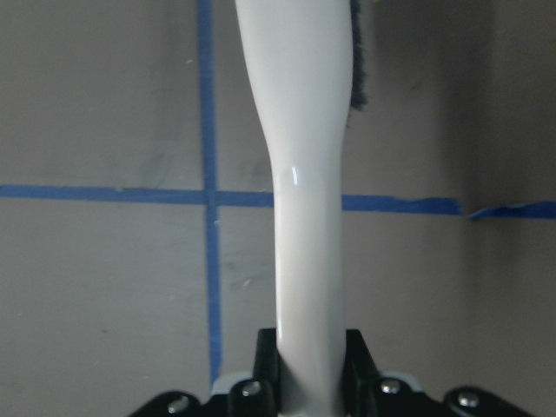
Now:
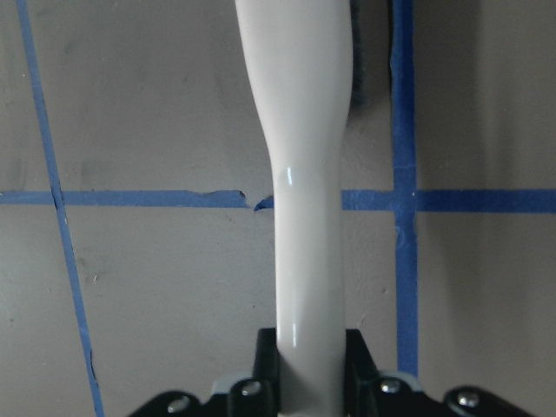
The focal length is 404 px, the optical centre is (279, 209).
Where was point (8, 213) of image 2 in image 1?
[128, 210]
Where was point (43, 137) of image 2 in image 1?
[203, 132]
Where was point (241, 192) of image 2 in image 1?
[455, 200]
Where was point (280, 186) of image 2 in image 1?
moved
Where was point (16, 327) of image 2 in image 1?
[110, 336]
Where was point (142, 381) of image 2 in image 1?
hidden
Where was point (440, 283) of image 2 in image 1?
out of view
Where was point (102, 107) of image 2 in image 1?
hidden
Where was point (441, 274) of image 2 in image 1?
out of view
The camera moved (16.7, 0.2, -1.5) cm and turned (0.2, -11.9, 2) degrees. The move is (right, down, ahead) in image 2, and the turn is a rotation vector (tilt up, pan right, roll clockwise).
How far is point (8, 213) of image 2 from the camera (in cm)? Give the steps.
Match in image 1: (128, 210)
Lens distortion: small
Corrected for the turn = (128, 210) rotated by (-0.2, 11.9, -2) degrees = (218, 215)
Shift in x = 218 - 8 = 210 px
Pixels from centre = 218 - 279 = -61 px
Depth = (focal length * move right - pixels from centre * move ahead) / shift = (404 * 16.7 - (-61) * (-1.5)) / 210 = (6746.8 - 91.5) / 210 = 6655.3 / 210 = 31.7 cm
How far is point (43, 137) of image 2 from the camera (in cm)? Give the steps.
Match in image 1: (203, 132)
Lens distortion: small
Corrected for the turn = (203, 132) rotated by (-0.2, 11.9, -2) degrees = (285, 136)
Shift in x = 285 - 43 = 242 px
Pixels from centre = 285 - 279 = 6 px
Depth = (focal length * move right - pixels from centre * move ahead) / shift = (404 * 16.7 - 6 * (-1.5)) / 242 = (6746.8 - (-9)) / 242 = 6755.8 / 242 = 27.9 cm
